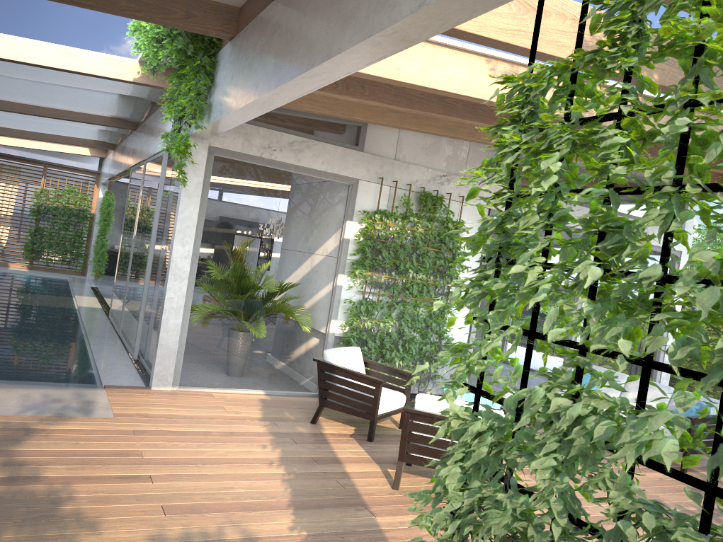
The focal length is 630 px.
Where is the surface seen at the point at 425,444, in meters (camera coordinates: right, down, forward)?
(0.48, 1.32, 4.78)

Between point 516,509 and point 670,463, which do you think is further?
point 516,509

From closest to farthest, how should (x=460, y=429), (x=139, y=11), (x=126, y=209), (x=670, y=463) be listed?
(x=670, y=463) < (x=460, y=429) < (x=139, y=11) < (x=126, y=209)

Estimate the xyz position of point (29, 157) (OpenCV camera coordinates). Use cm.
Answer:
(-940, -322, 1777)

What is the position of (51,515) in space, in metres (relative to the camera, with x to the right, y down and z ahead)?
(-1.74, 1.38, 3.53)

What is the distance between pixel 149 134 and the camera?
31.2 ft

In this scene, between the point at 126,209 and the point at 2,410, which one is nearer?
the point at 2,410

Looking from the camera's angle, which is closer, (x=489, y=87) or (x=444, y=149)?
(x=489, y=87)

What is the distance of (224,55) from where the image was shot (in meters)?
5.61

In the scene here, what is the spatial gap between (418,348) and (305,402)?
1.64 metres

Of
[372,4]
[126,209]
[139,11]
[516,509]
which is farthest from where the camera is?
[126,209]

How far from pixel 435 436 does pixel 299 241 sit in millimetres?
5438

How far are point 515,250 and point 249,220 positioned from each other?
5457 millimetres

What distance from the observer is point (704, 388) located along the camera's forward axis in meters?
1.33

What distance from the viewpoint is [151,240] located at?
8037 mm

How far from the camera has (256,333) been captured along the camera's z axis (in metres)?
7.15

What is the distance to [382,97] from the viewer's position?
6020mm

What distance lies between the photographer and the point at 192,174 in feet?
21.8

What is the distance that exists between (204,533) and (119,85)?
6549 millimetres

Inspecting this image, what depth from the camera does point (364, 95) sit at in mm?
5935

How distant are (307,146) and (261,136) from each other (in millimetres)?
550

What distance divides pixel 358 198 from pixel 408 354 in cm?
206

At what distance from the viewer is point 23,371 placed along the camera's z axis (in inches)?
271
